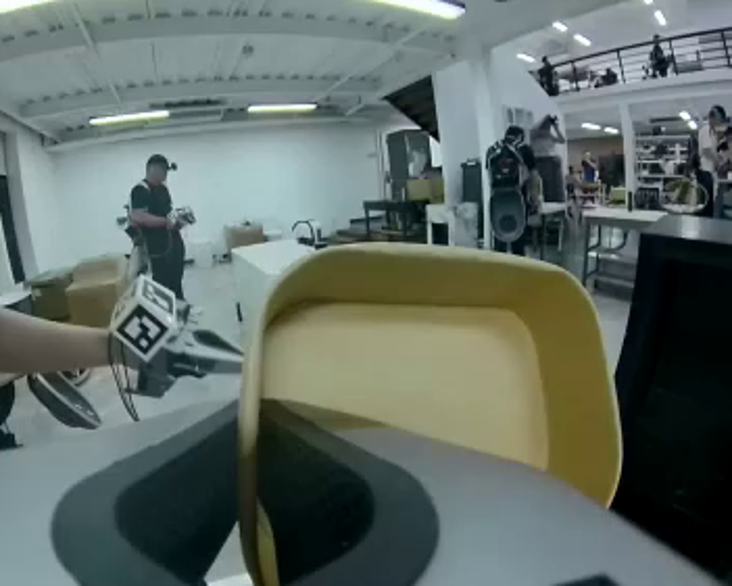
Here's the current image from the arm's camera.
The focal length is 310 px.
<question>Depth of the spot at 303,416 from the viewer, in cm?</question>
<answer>Approximately 10.1 cm</answer>
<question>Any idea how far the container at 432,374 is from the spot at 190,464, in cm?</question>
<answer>Approximately 11.8 cm</answer>
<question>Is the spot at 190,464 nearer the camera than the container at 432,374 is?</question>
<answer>Yep</answer>
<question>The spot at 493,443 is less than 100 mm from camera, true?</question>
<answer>Nope</answer>
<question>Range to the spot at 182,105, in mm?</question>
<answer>Approximately 3574 mm</answer>
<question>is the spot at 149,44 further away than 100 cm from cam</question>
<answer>Yep</answer>
